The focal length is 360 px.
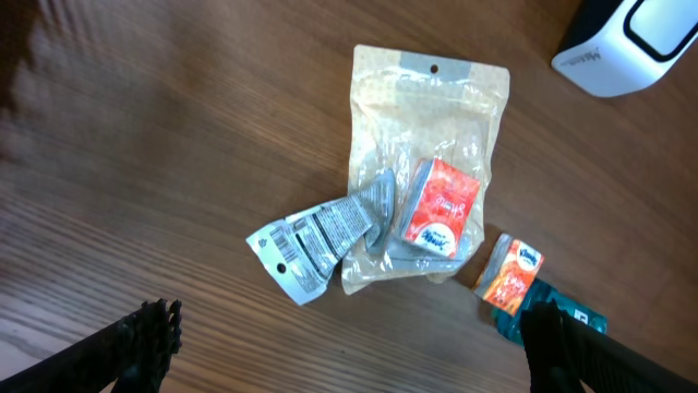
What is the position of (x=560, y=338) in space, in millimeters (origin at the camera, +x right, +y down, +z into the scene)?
(47, 32, 79)

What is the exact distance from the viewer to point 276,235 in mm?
307

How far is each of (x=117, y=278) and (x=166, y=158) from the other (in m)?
0.110

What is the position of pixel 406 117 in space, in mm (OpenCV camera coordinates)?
(50, -72, 315)

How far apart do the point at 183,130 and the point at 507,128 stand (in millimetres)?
309

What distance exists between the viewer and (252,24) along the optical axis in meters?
0.290

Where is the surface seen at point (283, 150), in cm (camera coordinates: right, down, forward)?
(-5.9, -4.2, 31.2)

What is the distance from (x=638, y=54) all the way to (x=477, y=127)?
6.06 inches

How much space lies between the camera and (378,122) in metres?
0.316

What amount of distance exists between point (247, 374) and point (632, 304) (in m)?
0.477

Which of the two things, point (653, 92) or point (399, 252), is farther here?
point (653, 92)

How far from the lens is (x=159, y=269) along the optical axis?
0.995 ft

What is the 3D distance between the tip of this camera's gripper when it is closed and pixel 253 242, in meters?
0.234

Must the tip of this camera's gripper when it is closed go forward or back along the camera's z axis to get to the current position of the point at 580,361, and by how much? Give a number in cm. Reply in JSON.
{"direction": "back", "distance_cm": 2.3}

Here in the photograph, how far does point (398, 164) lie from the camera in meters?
0.319

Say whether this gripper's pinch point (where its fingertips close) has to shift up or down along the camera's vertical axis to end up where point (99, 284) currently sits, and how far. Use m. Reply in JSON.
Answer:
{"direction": "down", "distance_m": 0.039}

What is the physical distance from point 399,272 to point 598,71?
27.4cm

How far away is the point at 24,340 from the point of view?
28.7cm

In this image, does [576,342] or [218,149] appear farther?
[218,149]

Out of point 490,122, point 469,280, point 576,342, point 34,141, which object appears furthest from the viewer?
point 469,280

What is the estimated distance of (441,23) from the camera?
0.330 meters

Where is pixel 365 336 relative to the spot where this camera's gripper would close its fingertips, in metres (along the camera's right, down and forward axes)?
(0.017, 0.108, 0.267)

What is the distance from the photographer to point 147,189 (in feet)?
0.955

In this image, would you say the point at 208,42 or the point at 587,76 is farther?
the point at 587,76

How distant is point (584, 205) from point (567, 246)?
0.165 ft

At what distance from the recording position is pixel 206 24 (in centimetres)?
28.2

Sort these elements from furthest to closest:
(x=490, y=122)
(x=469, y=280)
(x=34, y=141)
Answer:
(x=469, y=280) > (x=490, y=122) > (x=34, y=141)
